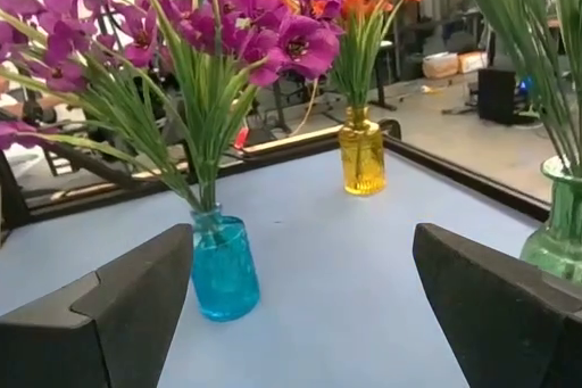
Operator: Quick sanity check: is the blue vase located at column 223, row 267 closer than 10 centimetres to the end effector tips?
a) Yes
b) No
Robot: b
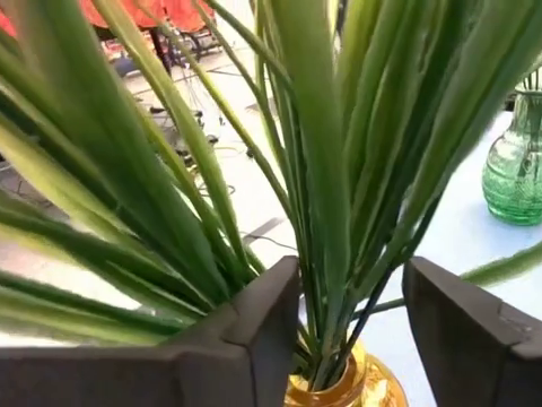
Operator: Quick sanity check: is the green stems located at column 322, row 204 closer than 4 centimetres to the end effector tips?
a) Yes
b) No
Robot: a
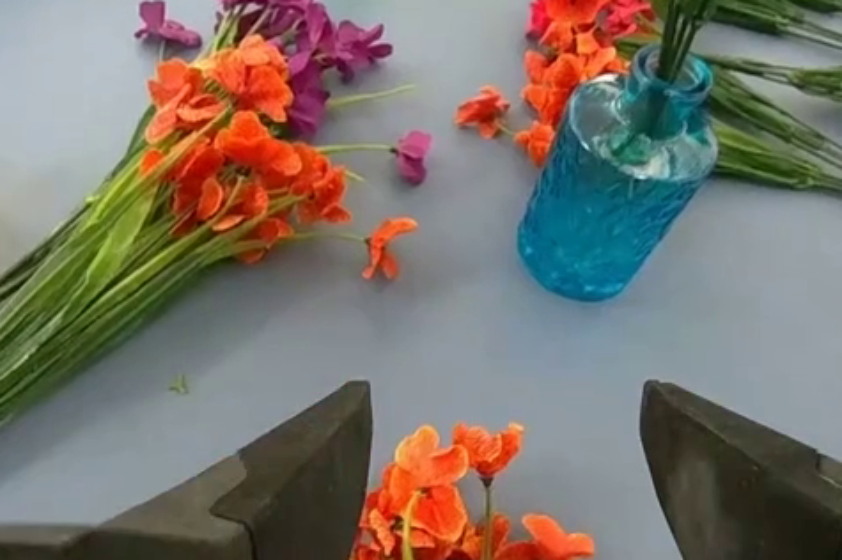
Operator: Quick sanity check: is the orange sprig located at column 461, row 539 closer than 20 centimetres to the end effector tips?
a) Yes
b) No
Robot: a
